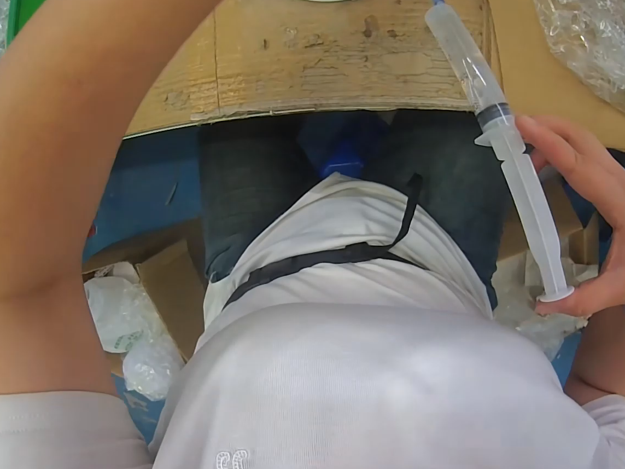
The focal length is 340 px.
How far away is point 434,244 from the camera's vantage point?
0.32 metres

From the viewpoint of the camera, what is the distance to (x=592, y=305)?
132mm

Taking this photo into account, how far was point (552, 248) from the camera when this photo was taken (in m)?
0.15

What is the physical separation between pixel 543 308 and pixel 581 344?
0.594ft

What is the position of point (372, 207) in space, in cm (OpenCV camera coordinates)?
(5.9, -2.7, 33.1)

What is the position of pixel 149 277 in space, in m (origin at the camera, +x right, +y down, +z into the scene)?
(-0.436, 0.111, 0.824)

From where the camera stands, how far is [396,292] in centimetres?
24.5

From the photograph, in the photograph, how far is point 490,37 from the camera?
0.19 metres

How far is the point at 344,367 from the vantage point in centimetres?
14.2

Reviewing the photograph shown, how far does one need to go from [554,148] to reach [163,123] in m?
0.29

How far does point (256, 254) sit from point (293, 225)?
46 millimetres

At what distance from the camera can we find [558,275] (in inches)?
5.68

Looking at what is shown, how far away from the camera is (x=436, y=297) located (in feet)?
0.82

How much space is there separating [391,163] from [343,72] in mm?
197

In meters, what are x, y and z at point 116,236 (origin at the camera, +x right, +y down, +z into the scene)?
(-0.830, -0.001, 1.260)

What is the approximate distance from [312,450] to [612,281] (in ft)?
0.57

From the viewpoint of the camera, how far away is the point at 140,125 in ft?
0.91

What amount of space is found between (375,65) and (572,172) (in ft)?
0.53
